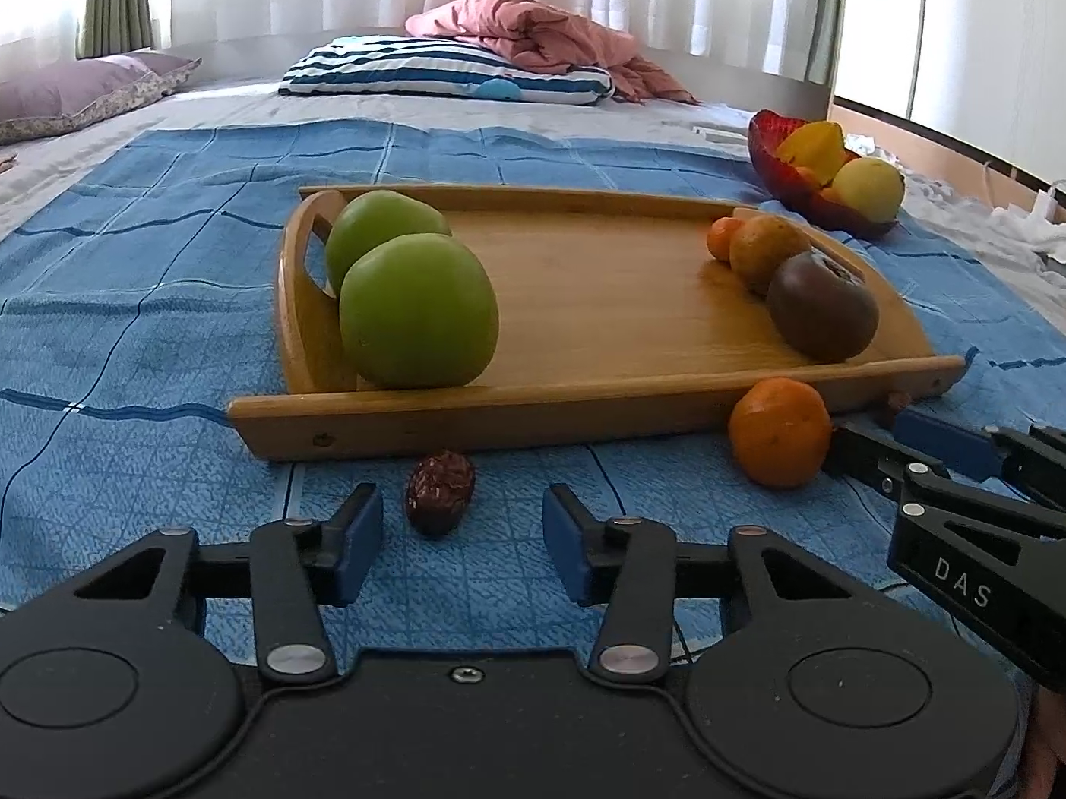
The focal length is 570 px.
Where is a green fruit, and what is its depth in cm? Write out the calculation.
Position in the image: (415, 305)
Edge pixels: (340, 316), (496, 306)
Size in the image = sqrt((496 - 340)^2 + (316 - 306)^2) = 156 px
Physical size ≈ 5.4 cm
Distance = focal length * physical size / size in the image = 570 * 5.4 / 156 = 19.7 cm
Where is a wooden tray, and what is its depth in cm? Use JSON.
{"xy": [627, 333], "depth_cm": 27.0}
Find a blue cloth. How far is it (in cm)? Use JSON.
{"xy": [44, 412], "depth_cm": 19.5}
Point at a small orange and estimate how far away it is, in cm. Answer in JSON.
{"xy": [779, 429], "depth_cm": 17.9}
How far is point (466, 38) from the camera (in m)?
1.138
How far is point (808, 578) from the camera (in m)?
0.077
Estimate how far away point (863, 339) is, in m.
0.242
